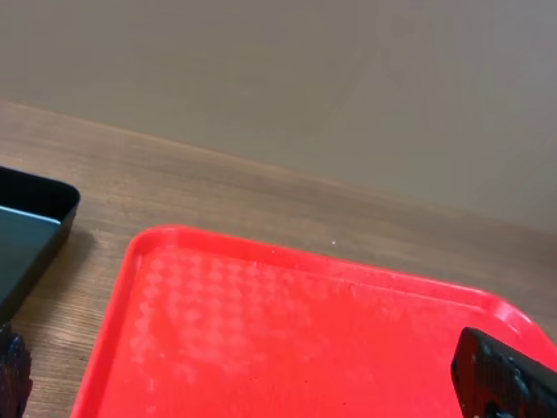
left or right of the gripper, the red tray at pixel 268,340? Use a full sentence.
Horizontally, the red tray at pixel 268,340 is offset from the gripper to the right.

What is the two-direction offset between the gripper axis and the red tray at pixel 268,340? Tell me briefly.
Move 2.2 centimetres to the right and 17.0 centimetres down.

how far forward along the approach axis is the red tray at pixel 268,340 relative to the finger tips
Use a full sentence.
The gripper's remaining advance to be level with the red tray at pixel 268,340 is 17.9 centimetres.

